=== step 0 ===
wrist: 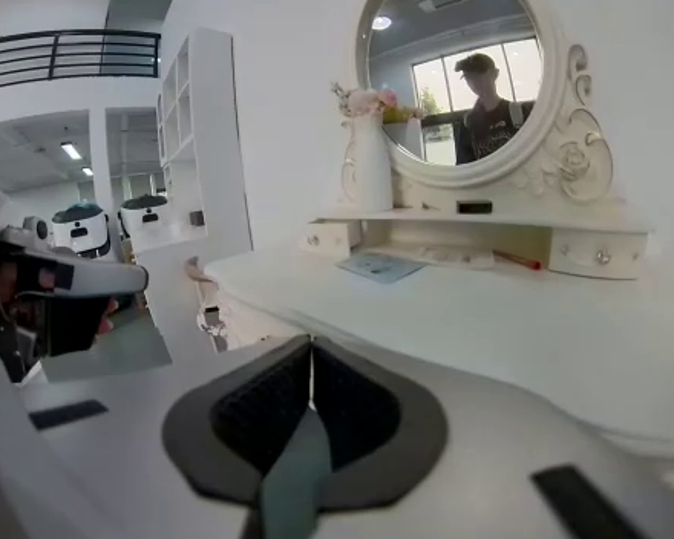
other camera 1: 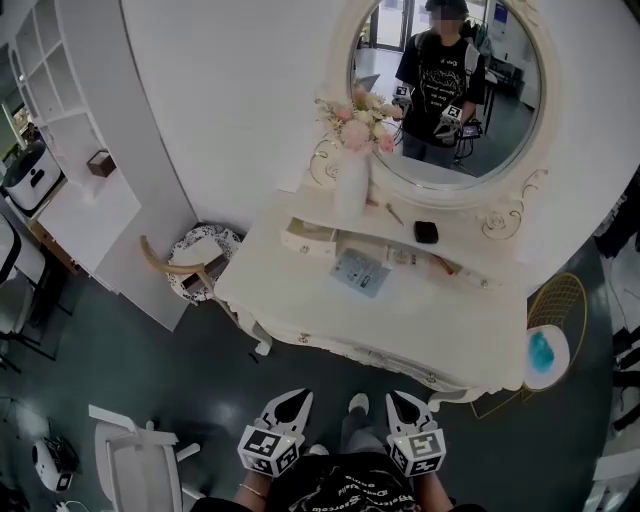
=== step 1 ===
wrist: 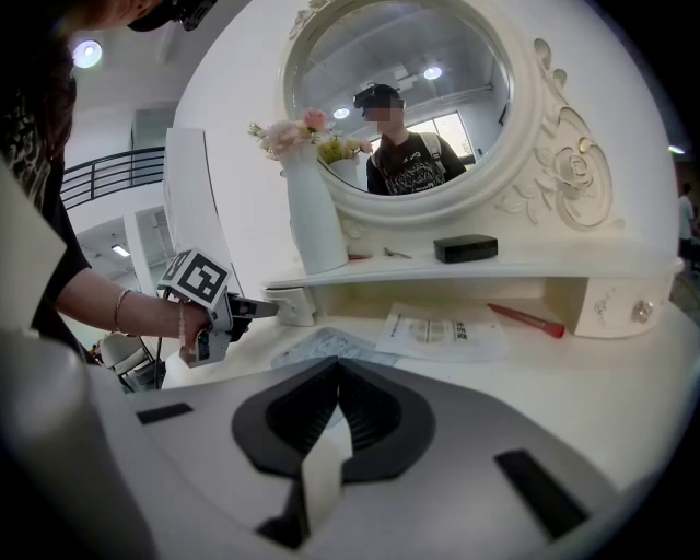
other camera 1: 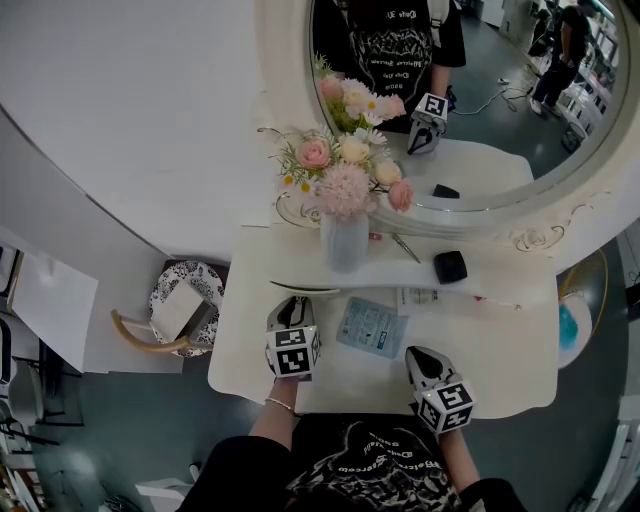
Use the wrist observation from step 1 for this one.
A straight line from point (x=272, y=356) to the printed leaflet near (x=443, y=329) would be 24.8 centimetres long.
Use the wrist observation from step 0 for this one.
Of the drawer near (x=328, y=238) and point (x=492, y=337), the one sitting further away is the drawer near (x=328, y=238).
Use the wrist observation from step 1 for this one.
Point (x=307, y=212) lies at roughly 26.9 centimetres from the camera.
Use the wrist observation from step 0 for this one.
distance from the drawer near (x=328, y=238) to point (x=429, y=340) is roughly 34.1 centimetres
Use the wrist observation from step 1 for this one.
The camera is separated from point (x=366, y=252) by 32.8 centimetres.
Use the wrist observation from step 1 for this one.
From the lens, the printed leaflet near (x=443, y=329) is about 19.4 centimetres away.
